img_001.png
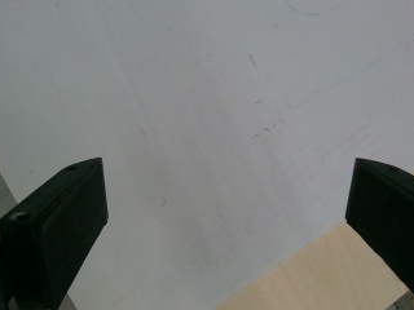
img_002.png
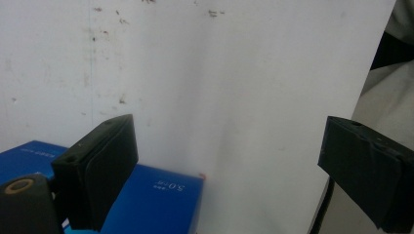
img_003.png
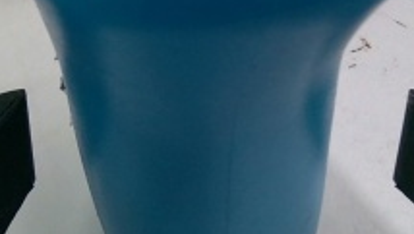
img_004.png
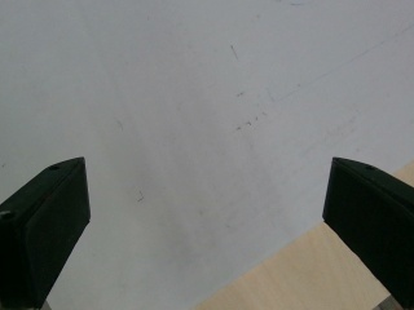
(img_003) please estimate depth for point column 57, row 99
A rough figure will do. Approximately 8 inches.
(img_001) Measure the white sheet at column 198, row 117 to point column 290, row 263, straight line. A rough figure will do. approx 7 inches
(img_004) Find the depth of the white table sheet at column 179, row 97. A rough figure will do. About 10 inches from the camera.
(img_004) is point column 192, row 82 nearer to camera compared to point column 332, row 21 Yes.
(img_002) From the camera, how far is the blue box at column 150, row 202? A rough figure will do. 9 inches from the camera.
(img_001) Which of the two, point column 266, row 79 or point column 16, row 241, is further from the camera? Point column 266, row 79, it's more distant.
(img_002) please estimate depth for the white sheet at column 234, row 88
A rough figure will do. The white sheet at column 234, row 88 sits about 9 inches away.
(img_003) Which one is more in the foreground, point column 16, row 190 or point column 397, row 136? Point column 16, row 190 is nearer the lens.
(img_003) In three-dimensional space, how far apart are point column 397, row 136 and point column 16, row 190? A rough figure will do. Best guess: 7 inches.
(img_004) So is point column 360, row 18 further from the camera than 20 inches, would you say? No.
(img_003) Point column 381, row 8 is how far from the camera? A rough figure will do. 10 inches from the camera.
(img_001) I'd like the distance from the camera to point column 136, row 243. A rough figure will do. Estimated at 9 inches.
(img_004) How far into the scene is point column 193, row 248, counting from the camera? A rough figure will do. Somewhere near 10 inches.
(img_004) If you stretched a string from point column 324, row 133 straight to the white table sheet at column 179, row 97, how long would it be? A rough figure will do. Just about 6 inches.
